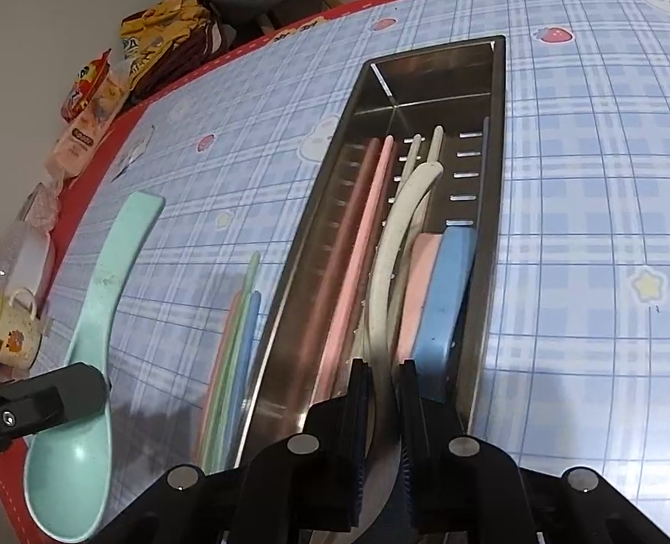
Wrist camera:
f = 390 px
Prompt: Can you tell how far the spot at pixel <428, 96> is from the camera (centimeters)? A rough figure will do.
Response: 24 cm.

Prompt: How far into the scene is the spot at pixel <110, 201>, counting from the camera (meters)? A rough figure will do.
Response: 0.49 m.

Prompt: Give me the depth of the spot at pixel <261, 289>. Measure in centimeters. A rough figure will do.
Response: 24 cm.

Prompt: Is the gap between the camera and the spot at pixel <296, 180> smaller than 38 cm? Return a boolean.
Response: True

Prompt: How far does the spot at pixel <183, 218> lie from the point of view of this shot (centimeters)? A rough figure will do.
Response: 34 cm.

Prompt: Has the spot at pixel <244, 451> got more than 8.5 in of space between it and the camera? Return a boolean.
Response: False

